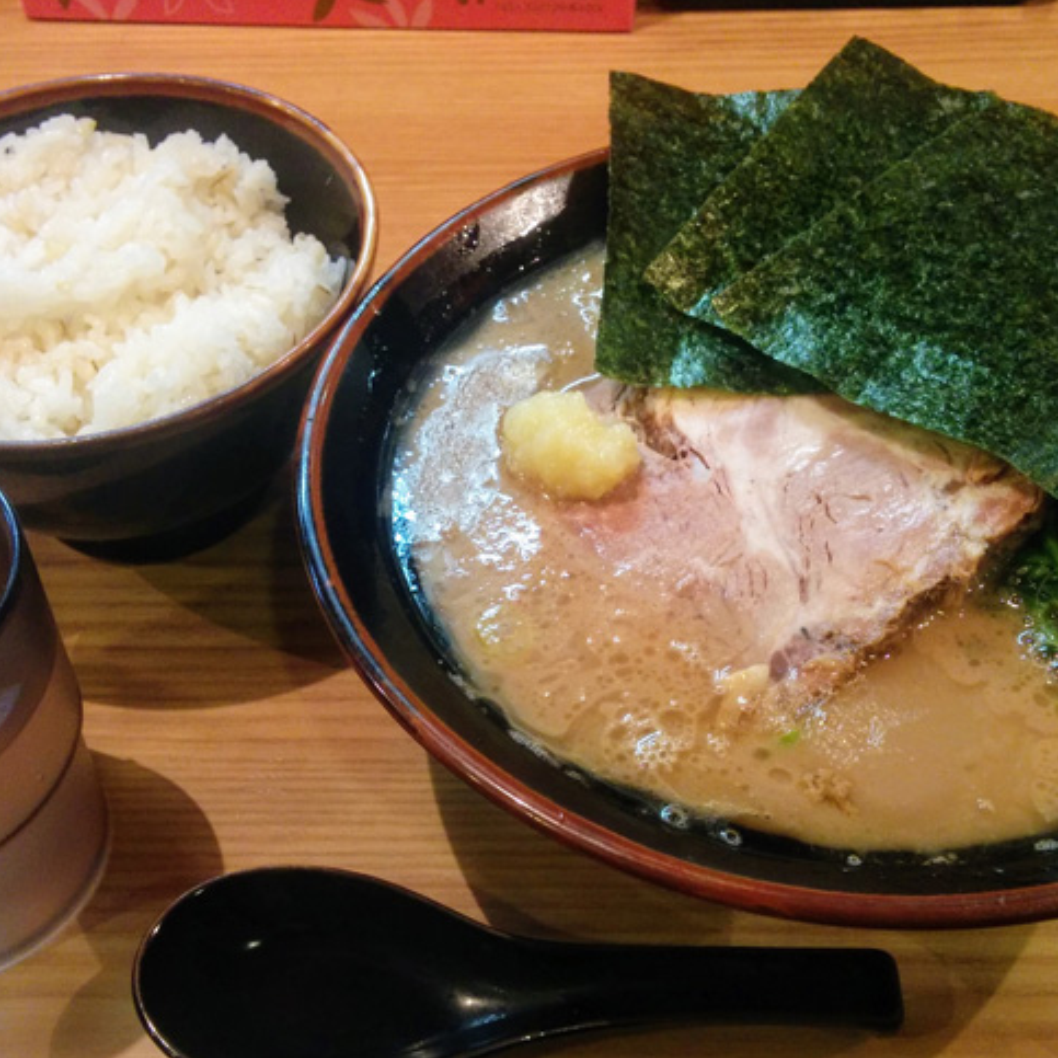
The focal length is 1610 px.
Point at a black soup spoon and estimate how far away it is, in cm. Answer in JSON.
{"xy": [434, 986], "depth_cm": 29.6}
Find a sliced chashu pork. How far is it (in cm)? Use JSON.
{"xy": [800, 522], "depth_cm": 34.0}
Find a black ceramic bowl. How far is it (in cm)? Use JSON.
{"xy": [161, 452], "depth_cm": 32.6}
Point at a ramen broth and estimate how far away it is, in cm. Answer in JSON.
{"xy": [721, 715], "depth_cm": 31.9}
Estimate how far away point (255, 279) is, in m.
0.366
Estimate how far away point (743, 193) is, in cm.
36.1
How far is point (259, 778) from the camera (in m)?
0.341
